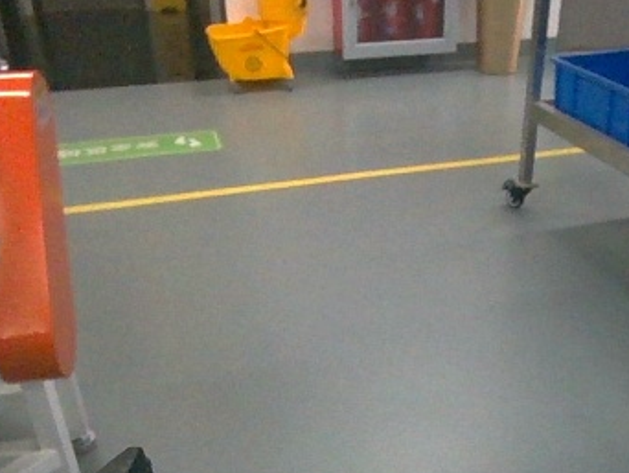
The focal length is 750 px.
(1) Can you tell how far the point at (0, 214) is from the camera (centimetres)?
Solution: 107.2 cm or so.
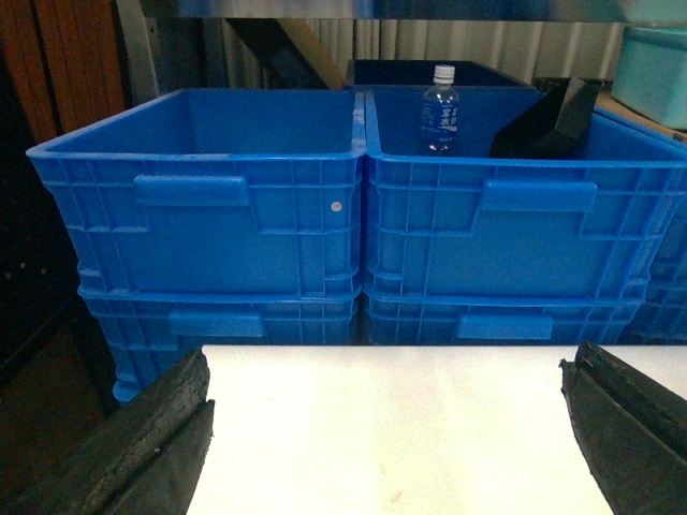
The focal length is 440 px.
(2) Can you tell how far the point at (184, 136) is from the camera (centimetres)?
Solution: 72.4 cm or so.
